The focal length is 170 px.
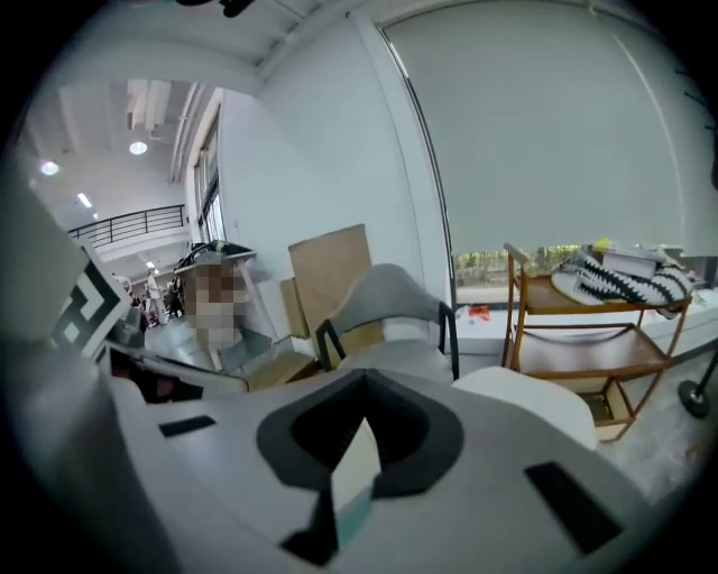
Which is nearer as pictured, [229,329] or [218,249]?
[218,249]

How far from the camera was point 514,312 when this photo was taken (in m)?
0.79

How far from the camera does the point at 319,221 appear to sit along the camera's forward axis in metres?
1.03

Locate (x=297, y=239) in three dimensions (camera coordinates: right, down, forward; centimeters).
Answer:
(-48.1, -34.5, 117.5)

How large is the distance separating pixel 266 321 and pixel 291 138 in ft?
4.76

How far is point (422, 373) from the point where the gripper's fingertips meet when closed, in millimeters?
552

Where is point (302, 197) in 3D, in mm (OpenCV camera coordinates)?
(-419, -608, 1050)

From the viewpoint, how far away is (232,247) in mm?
1348

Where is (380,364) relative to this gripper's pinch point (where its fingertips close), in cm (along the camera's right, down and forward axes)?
(7.8, 26.7, 53.9)

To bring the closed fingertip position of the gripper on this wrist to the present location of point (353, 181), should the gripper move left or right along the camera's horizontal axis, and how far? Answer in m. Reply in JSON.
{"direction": "left", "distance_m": 0.044}

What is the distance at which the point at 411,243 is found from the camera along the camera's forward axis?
782 mm

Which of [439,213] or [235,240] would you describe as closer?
[439,213]

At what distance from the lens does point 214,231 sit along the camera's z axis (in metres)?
3.11

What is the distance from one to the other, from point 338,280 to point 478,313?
2.825ft

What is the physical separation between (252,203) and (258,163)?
392 millimetres

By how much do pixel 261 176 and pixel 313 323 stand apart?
1380mm

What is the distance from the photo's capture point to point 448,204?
2.640 feet

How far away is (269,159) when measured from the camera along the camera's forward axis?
1127 mm

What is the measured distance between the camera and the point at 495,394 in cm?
33.9

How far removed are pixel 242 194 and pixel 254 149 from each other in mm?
491

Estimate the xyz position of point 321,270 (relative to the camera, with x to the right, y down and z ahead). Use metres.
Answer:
(-0.271, -0.100, 1.073)

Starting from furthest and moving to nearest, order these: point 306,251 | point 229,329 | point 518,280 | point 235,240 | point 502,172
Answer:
1. point 235,240
2. point 229,329
3. point 306,251
4. point 502,172
5. point 518,280

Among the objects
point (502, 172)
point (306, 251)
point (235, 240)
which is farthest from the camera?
point (235, 240)

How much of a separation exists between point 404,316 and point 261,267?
1.46 m

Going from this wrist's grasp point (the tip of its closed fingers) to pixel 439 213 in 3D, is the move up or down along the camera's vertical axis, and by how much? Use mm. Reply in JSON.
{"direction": "up", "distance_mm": 389}

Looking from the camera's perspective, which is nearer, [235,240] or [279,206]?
[279,206]

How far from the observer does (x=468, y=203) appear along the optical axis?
0.75m
